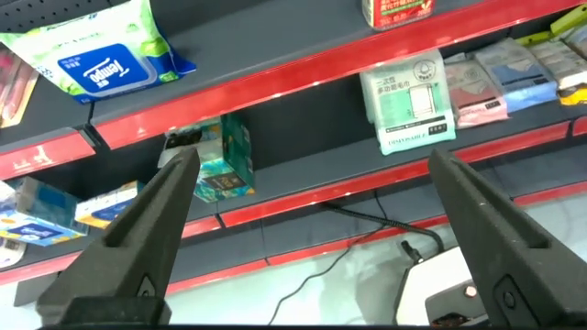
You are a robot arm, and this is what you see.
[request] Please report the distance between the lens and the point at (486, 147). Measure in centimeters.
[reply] It's 72.4 cm away.
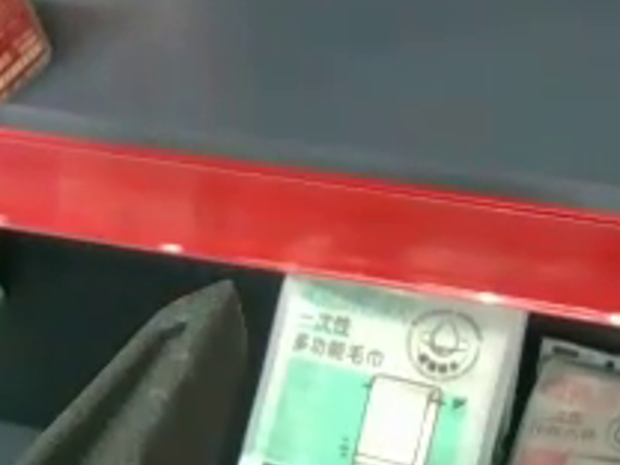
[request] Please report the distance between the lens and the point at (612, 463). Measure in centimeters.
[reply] It's 68.5 cm away.
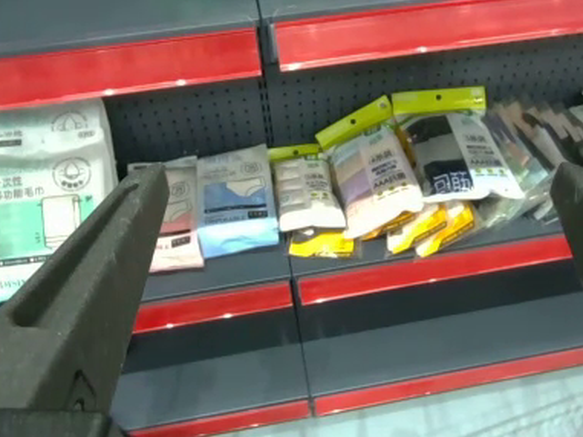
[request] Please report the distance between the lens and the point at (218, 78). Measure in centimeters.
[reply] It's 43.9 cm away.
